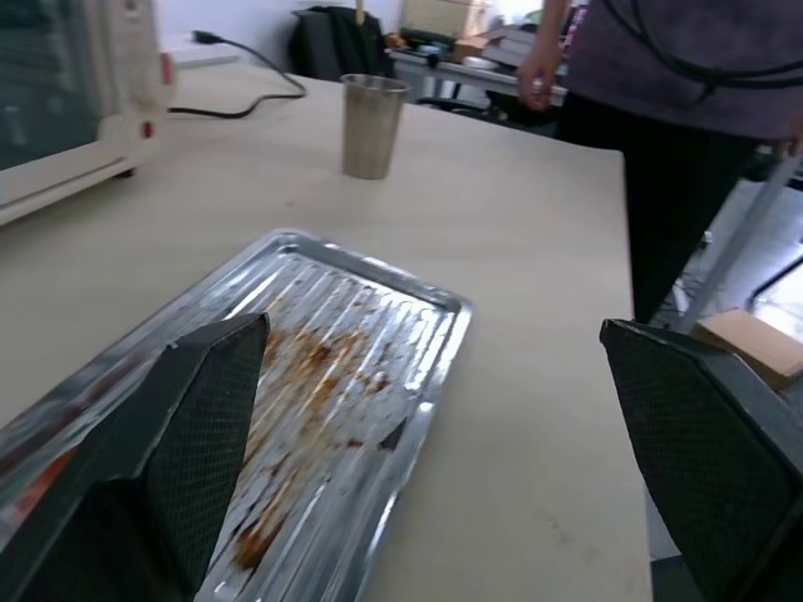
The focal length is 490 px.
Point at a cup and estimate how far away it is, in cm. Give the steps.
Location: (374, 99)
Edge pixels: (375, 75), (375, 178)
Size in pixels = 178 - 75 = 103 px
True size ~ 9.8 cm
Depth = focal length * true size / size in pixels = 490 * 9.8 / 103 = 46.6 cm
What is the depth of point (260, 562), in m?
0.165
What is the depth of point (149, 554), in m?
0.060
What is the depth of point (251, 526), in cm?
17.4
